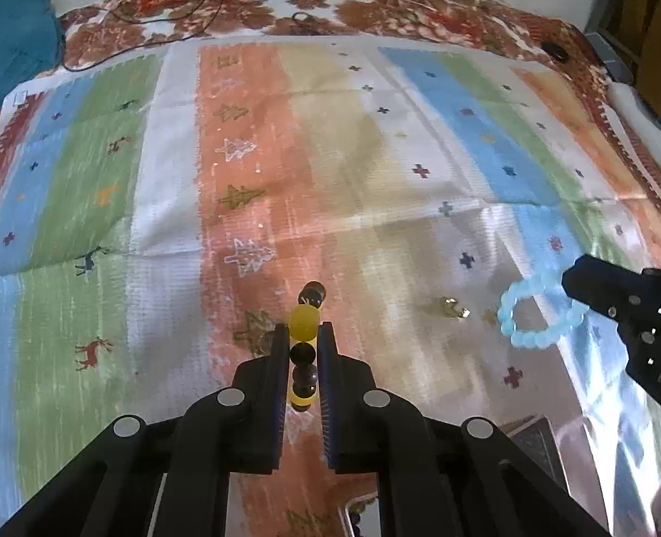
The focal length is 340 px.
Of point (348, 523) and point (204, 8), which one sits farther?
point (204, 8)

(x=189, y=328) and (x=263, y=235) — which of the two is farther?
(x=263, y=235)

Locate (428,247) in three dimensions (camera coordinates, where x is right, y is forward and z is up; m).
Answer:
(0.090, 0.298, 0.019)

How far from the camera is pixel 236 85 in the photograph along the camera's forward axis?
387 millimetres

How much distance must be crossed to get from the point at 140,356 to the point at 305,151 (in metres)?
0.256

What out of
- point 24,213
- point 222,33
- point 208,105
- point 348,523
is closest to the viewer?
point 348,523

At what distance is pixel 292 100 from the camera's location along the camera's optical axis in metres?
0.383

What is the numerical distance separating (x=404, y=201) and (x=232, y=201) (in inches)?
6.48

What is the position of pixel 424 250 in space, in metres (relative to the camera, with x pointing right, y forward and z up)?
(0.086, 0.297, 0.016)

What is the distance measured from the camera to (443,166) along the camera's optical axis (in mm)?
355

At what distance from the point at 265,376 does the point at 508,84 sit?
713mm

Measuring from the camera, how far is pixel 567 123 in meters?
0.513

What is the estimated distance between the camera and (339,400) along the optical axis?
79 mm

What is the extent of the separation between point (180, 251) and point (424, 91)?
0.416 meters

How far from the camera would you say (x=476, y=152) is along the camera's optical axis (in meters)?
0.383

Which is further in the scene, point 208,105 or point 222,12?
point 222,12

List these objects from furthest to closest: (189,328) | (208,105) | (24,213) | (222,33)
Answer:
(222,33), (208,105), (24,213), (189,328)

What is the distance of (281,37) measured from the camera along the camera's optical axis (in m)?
0.490

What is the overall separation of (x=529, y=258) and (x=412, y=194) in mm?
144

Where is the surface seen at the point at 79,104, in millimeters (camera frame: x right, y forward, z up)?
(-366, 347, 241)

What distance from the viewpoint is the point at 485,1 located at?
686mm

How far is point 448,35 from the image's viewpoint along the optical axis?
0.603 metres

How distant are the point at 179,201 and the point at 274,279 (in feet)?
0.397
